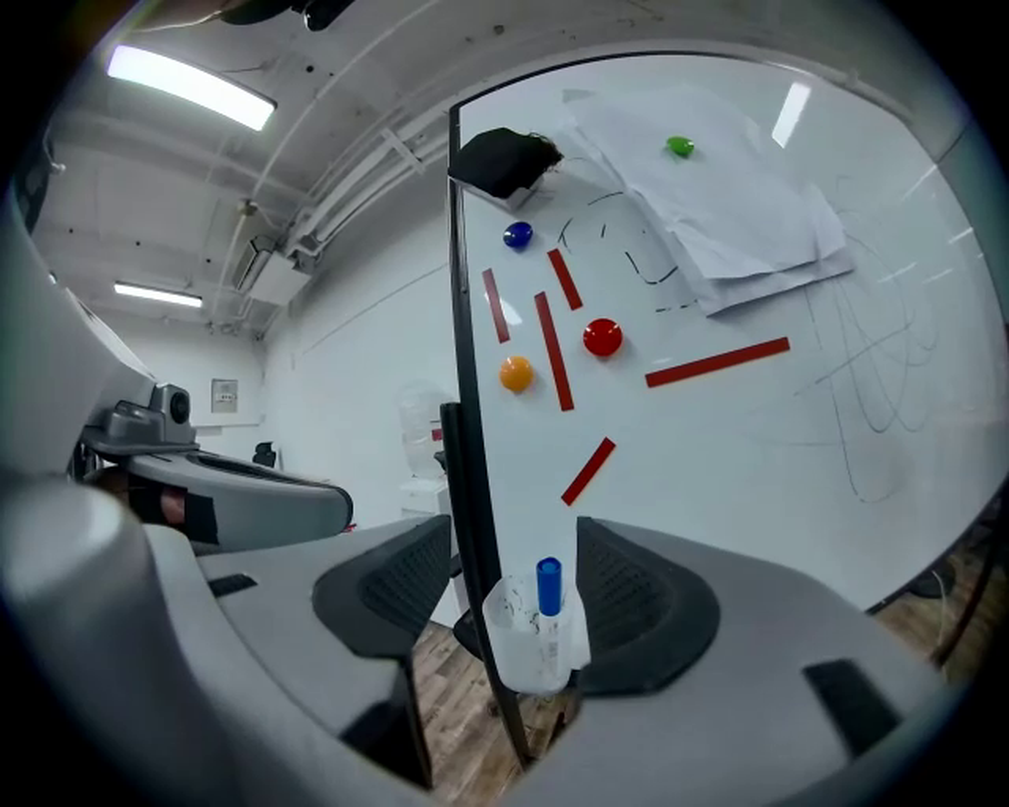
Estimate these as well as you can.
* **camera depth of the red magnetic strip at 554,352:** 8 inches.
